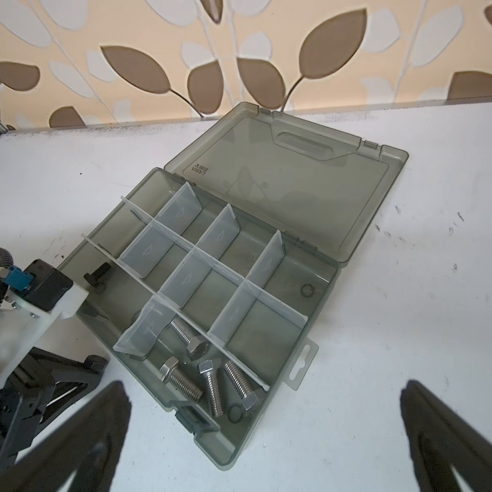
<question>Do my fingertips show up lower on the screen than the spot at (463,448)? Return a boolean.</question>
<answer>false</answer>
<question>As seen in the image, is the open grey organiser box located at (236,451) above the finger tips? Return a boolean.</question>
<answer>false</answer>
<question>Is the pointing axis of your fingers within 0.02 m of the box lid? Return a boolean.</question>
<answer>false</answer>
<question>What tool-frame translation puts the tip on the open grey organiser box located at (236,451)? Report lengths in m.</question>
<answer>left by 0.022 m, down by 0.155 m, forward by 0.064 m</answer>
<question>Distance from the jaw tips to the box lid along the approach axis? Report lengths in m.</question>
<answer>0.319 m</answer>
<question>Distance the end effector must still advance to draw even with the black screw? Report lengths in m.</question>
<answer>0.250 m</answer>
